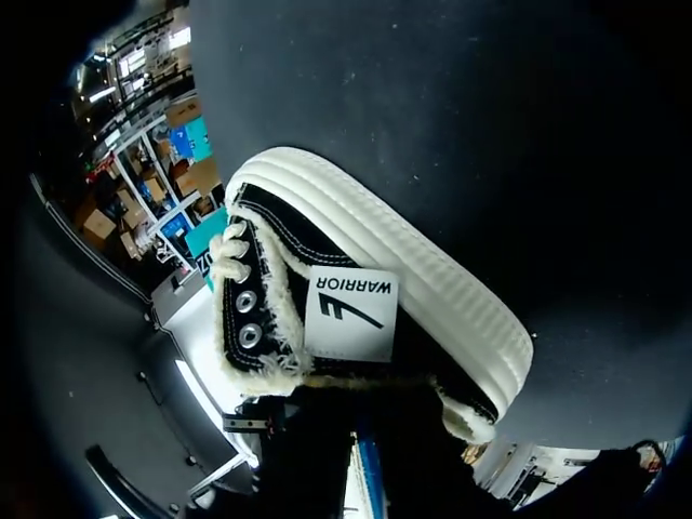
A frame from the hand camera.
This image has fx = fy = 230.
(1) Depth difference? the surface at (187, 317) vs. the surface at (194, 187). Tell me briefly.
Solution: Around 27.4 inches deeper.
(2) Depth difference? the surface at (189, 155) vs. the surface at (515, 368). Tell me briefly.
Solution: Around 34.1 inches deeper.
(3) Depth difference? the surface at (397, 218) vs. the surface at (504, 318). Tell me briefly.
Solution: Around 1.0 inches deeper.
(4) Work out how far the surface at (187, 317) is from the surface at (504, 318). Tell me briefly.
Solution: About 153.2 inches, straight-line.
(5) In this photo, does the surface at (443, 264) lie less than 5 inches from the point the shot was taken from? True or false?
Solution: true
